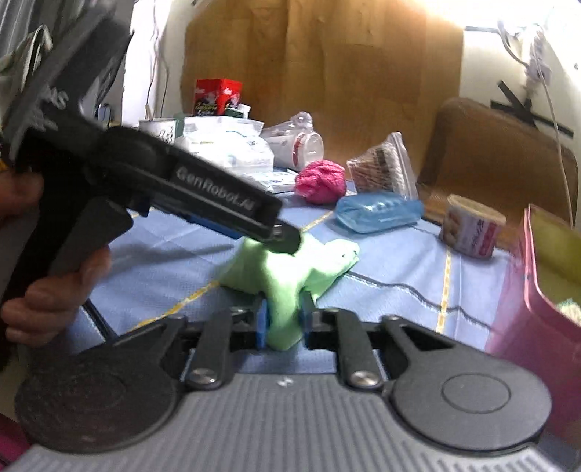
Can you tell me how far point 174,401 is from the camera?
0.152 ft

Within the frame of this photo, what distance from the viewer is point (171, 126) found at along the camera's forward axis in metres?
0.507

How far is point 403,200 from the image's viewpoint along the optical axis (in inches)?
11.24

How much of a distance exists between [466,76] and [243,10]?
1.839ft

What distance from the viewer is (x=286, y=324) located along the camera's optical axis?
0.418 feet

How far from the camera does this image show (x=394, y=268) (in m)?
0.229

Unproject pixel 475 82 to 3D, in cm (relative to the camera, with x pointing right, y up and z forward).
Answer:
(33.9, 28.0, 35.4)

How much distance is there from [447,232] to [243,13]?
70.0cm

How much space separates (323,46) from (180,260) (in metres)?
0.528

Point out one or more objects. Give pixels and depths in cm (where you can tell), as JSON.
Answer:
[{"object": "blue packet", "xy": [379, 212], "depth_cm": 27.3}, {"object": "blue tablecloth", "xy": [394, 261], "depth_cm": 24.0}, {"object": "open pink tin box", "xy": [529, 302]}, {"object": "light green cloth", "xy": [291, 269]}, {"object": "pink fluffy ball", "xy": [320, 182], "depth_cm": 31.8}, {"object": "red box", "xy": [217, 96], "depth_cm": 53.2}]

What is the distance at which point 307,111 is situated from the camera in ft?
1.829

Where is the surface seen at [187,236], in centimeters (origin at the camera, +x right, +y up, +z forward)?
(-10.1, 0.0, 25.6)

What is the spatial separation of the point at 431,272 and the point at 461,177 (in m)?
0.275

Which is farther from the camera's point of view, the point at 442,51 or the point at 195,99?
the point at 195,99

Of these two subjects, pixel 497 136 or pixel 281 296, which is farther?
pixel 497 136

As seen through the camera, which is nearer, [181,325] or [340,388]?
[340,388]

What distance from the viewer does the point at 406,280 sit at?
0.214m

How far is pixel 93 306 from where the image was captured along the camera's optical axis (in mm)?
154
